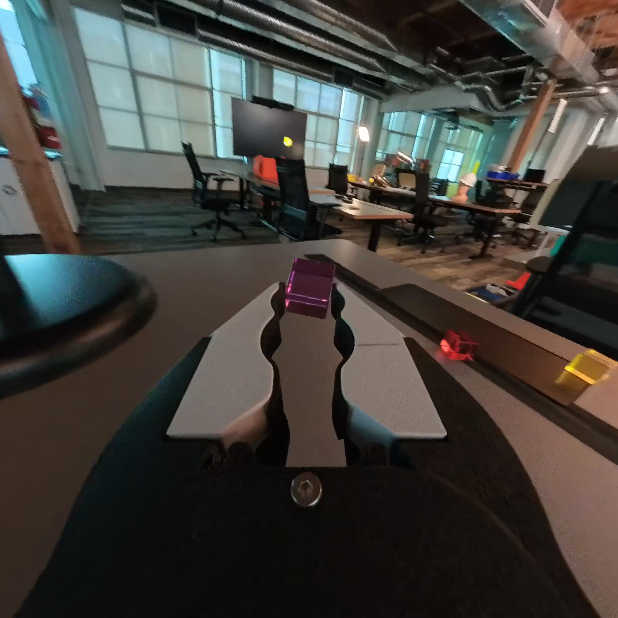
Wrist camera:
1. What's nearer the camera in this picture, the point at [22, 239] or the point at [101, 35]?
That's the point at [22, 239].
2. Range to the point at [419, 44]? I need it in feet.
Depth: 16.0 ft.
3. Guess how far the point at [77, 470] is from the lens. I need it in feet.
It's roughly 0.5 ft from the lens.
